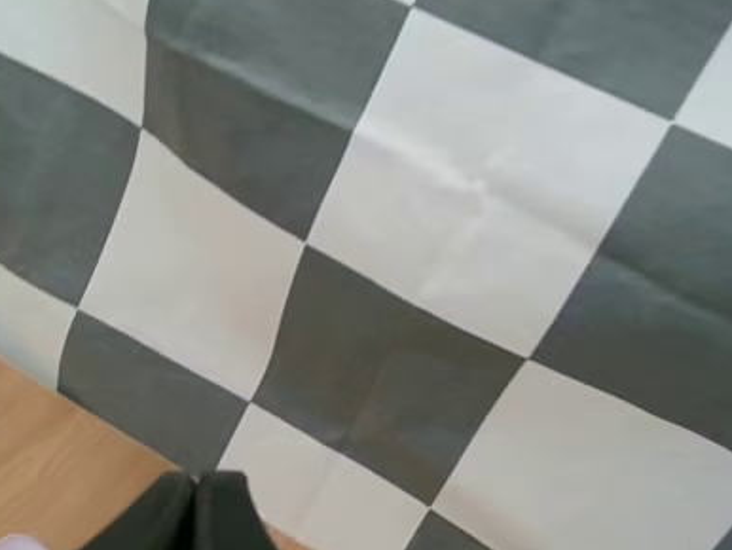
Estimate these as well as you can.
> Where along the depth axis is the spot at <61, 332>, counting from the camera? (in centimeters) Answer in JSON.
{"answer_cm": 57.3}
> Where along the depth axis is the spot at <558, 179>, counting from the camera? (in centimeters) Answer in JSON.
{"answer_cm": 42.7}
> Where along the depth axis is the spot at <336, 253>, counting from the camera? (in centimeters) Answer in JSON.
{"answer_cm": 47.7}
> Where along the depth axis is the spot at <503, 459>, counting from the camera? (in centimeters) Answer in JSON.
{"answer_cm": 49.9}
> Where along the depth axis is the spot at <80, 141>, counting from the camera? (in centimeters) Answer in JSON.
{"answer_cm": 52.8}
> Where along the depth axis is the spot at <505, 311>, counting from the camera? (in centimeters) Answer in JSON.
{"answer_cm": 45.6}
